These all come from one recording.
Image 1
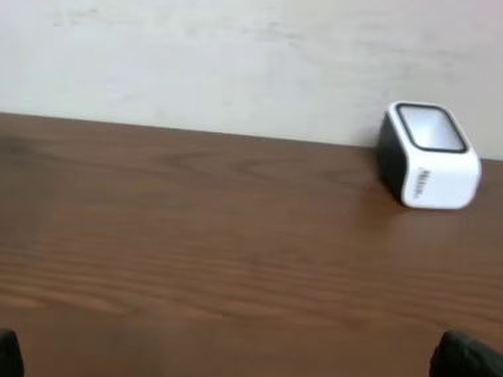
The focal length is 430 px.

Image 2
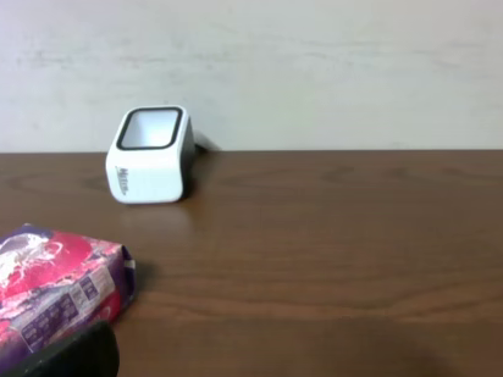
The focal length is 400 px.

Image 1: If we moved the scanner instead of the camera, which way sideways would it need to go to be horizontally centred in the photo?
Left
